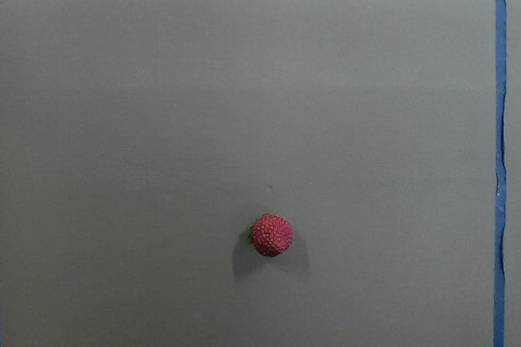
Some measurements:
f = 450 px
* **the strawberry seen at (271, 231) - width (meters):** 0.03
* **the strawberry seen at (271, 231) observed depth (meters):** 0.32
